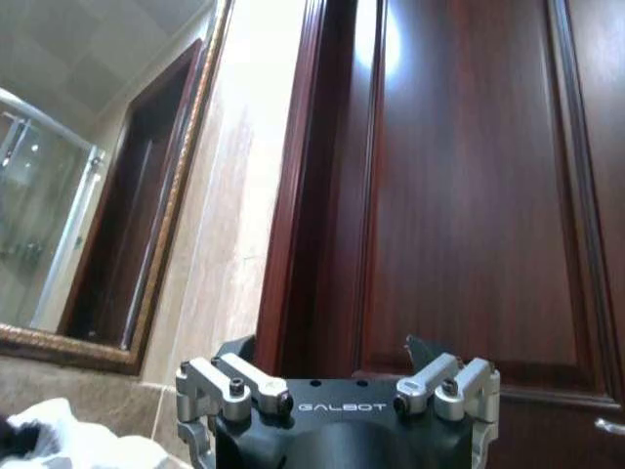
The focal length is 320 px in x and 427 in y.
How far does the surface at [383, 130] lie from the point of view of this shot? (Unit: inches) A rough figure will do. Close to 33in.
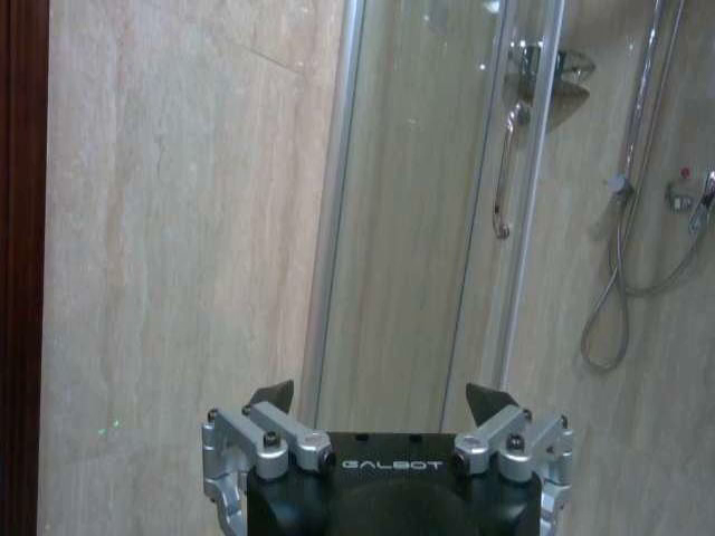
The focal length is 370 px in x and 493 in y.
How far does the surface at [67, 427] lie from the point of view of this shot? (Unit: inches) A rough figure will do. Close to 24in.
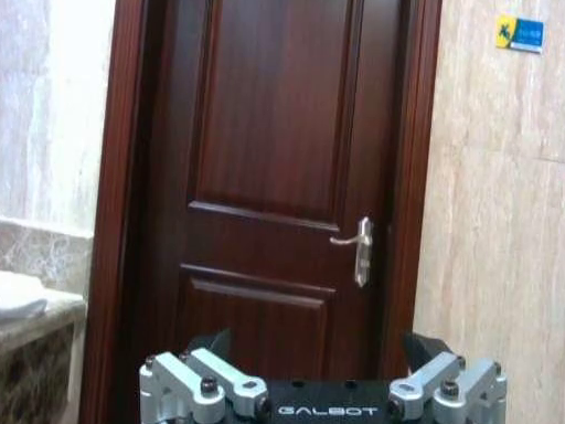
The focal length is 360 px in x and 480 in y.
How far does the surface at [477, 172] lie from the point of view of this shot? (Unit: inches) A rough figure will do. Close to 35in.
